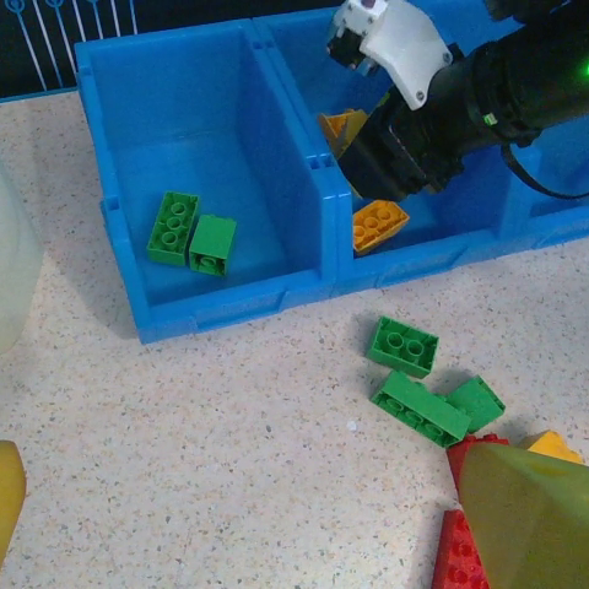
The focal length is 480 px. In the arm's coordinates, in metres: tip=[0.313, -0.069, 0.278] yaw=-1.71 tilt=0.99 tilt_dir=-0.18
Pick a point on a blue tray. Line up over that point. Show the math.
Blue tray: at (210, 322)
Where the gripper would land: (216, 537)
Gap right in the picture ≈ -0.009 m
Gap up in the picture ≈ 0.146 m
Picture right, in the arm's axes = (cos(yaw), sin(yaw)) = (cos(-1.71), sin(-1.71)) = (-0.139, -0.990)
Picture up, in the arm's axes = (-sin(yaw), cos(yaw)) = (0.990, -0.139)
Move = gap right × picture right + gap up × picture up = -0.009 × (-0.139, -0.990) + 0.146 × (0.990, -0.139) = (0.146, -0.011) m
New position = tip + move = (0.313, -0.069) + (0.146, -0.011) = (0.459, -0.080) m
Length of the move = √(0.146² + (-0.011)²) = 0.146 m
Lined up already (within 0.02 m)? 0.146 ≥ 0.02, so no
